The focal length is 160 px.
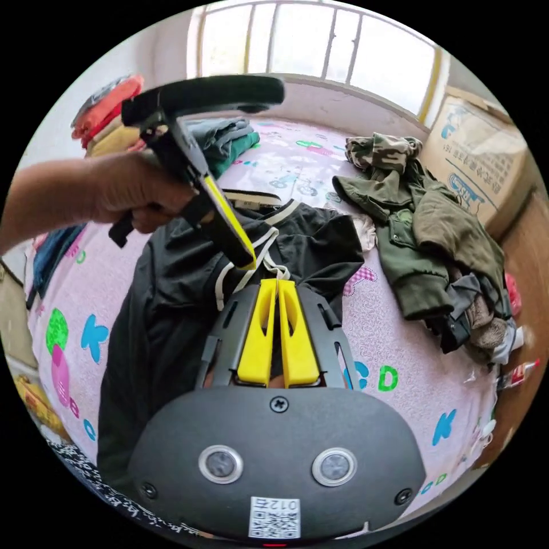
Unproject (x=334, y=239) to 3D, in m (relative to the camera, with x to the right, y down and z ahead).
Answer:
(0.106, -0.069, 0.260)

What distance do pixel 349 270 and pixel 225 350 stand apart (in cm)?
22.8

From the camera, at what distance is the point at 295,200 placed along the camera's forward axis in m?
0.358

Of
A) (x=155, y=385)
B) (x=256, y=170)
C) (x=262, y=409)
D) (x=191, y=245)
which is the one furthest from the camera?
(x=256, y=170)

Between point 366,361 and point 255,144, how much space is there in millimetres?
920

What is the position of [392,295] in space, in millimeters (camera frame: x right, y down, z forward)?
(244, 31, 276)

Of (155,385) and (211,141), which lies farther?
(211,141)

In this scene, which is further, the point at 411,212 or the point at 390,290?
the point at 411,212

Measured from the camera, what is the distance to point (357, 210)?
0.390 m

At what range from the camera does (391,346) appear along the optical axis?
0.740 ft

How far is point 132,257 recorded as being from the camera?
0.272 m

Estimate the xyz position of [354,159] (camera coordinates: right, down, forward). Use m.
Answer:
(0.350, -0.516, 0.522)

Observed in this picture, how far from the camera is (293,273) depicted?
26.6 cm

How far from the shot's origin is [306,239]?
0.298 metres

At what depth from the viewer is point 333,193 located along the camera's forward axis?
0.431 metres

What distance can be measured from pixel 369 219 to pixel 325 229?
19.3 cm

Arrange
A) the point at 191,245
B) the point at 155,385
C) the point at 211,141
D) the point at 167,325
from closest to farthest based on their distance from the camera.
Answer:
the point at 155,385 → the point at 167,325 → the point at 191,245 → the point at 211,141

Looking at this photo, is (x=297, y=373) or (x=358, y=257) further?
(x=358, y=257)

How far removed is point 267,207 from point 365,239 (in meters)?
0.236

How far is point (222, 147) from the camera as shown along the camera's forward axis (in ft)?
1.225

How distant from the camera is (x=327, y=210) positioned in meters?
0.327

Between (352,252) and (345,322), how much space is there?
11.8cm

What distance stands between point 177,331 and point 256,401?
21.6 centimetres
